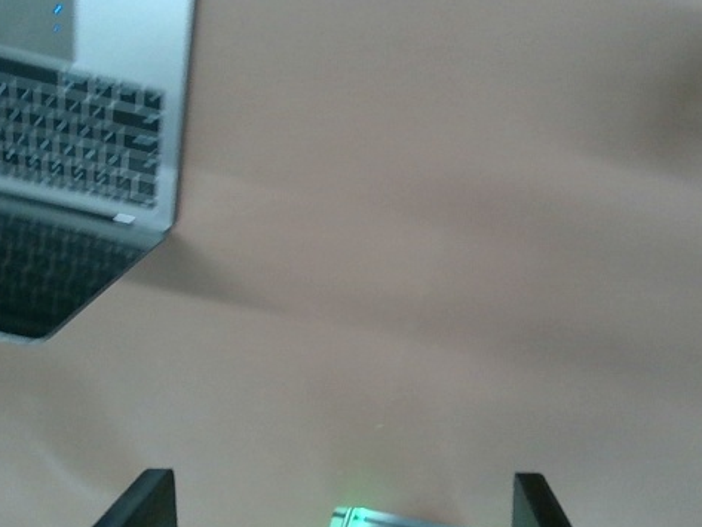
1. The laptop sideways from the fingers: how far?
Left by 246 mm.
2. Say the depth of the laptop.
Around 436 mm.
